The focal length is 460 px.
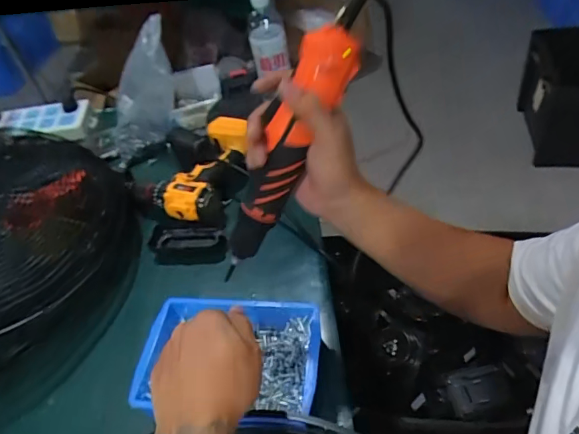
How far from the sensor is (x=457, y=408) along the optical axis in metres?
0.897

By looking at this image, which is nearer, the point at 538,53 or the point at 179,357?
the point at 179,357

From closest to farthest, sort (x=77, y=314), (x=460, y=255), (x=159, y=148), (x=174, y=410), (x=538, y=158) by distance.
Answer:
(x=174, y=410) < (x=460, y=255) < (x=77, y=314) < (x=159, y=148) < (x=538, y=158)

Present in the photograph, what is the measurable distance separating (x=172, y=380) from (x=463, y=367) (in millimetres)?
820

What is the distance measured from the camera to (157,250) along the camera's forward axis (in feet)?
2.334

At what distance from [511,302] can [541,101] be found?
1.364 m

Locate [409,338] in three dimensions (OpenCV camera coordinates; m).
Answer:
(0.254, 0.258, 0.964)

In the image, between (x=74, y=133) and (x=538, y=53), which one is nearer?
(x=74, y=133)

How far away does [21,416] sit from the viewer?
0.559 m

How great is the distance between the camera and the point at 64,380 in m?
0.599

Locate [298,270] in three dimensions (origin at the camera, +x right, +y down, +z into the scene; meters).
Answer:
(0.013, 0.075, 0.640)

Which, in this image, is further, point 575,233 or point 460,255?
point 460,255

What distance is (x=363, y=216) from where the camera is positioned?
0.406 meters

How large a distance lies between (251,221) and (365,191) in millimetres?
113

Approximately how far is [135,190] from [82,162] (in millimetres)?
143

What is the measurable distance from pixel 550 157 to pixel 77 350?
1.621m

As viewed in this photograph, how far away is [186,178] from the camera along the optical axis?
736mm

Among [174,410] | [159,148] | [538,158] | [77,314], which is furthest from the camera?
[538,158]

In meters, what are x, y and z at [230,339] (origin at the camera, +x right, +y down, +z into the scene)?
(-0.047, 0.097, 0.359)

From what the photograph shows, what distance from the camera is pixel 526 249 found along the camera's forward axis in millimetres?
449

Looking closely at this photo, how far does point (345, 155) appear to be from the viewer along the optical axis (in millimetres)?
385

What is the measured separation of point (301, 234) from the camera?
679 millimetres

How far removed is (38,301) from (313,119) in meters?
0.456
